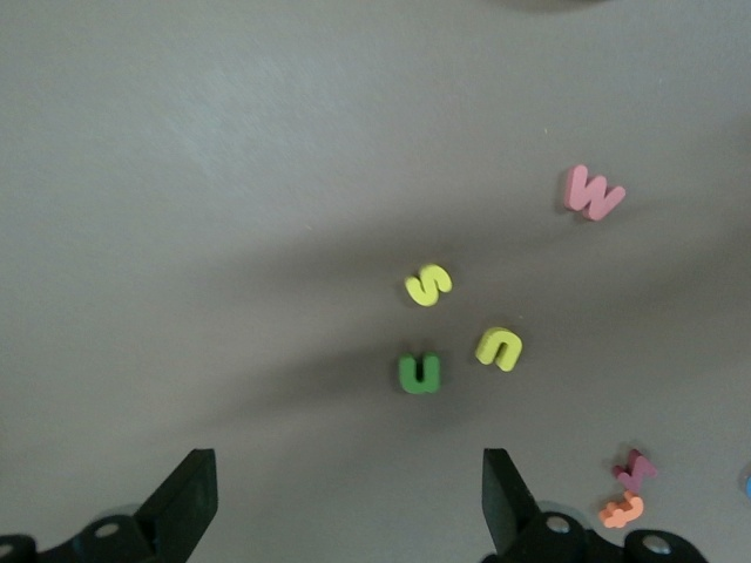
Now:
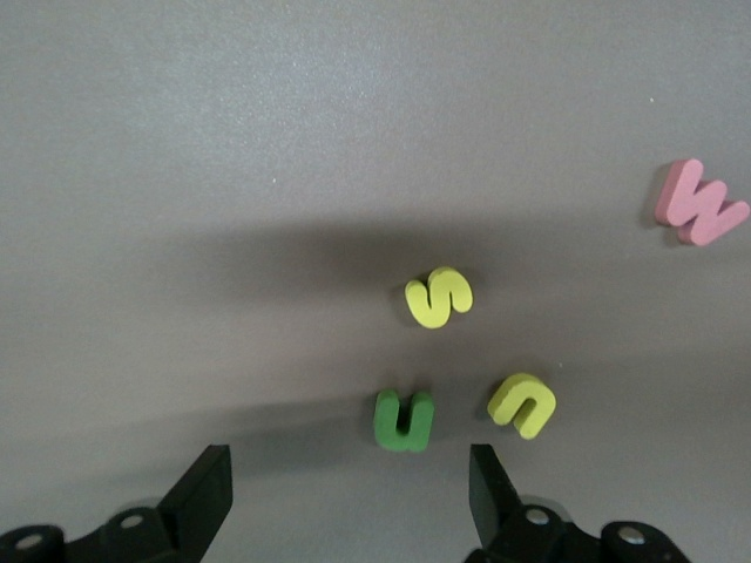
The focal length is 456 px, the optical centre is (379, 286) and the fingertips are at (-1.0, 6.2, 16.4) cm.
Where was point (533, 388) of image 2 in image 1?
[504, 336]
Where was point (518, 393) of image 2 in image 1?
[494, 340]
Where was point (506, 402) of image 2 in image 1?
[487, 348]
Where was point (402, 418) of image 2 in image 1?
[419, 371]
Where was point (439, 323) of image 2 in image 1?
[432, 301]
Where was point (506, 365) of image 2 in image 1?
[483, 322]
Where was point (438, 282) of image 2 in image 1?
[426, 275]
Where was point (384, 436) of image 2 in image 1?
[408, 385]
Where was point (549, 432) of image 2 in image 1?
[521, 364]
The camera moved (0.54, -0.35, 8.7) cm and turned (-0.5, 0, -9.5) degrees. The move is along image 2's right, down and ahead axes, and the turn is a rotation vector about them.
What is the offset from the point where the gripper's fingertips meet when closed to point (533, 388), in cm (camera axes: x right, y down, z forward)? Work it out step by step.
Same point in image 1: (504, 336)
Lens distortion: small
With the camera's turn undone = (504, 336) rotated by (0.5, 0, 9.5) degrees = (494, 352)
Parallax in x = 494 - 533 = -39 px
Pixels from centre = 494 - 379 = 115 px
Depth = (focal length * move right - pixels from centre * move ahead) / parallax = (456 * 0.54 - 115 * 8.7) / (-39) = (246.24 - 1000.5) / (-39) = -754.26 / (-39) = 19.3 cm
Right of the camera = (x - centre x) * depth / focal length = (533 - 379) * 19.3 / 456 = 6.5 cm
Down from the camera = (y - centre y) * depth / focal length = (388 - 286) * 19.3 / 456 = 4.3 cm
Offset = (right, down, depth) - fingertips = (6.5, 4.3, 19.3) - (-1.0, 6.2, 16.4) = (7.5, -1.9, 2.9) cm
Between the fingers? no
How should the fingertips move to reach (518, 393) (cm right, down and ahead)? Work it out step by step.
Same point in image 1: (494, 340)
Lens distortion: small
With the camera's turn undone = (494, 340) rotated by (0.5, 0, 9.5) degrees = (484, 354)
Parallax in y = 354 - 393 = -39 px
Pixels from centre = 354 - 286 = 68 px
Depth = (focal length * move down - pixels from centre * move ahead) / parallax = (456 * (-0.35) - 68 * 8.7) / (-39) = (-159.6 - 591.6) / (-39) = -751.2 / (-39) = 19.3 cm
Right of the camera = (x - centre x) * depth / focal length = (518 - 379) * 19.3 / 456 = 5.9 cm
Down from the camera = (y - centre y) * depth / focal length = (393 - 286) * 19.3 / 456 = 4.5 cm
Offset = (right, down, depth) - fingertips = (5.9, 4.5, 19.3) - (-1.0, 6.2, 16.4) = (6.9, -1.7, 2.9) cm
Between the fingers? no
